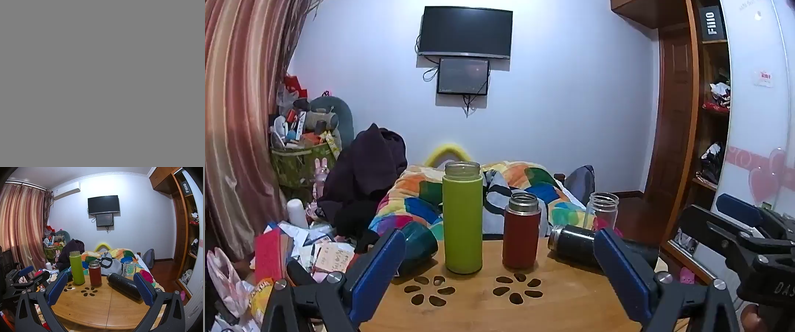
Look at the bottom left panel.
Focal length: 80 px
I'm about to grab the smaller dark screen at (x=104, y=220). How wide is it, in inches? 15in
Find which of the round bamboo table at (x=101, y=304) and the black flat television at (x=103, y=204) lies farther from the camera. the black flat television
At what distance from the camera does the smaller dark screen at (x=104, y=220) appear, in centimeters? 170cm
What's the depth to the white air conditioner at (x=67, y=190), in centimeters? 153cm
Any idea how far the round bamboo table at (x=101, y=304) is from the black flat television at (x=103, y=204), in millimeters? 1869mm
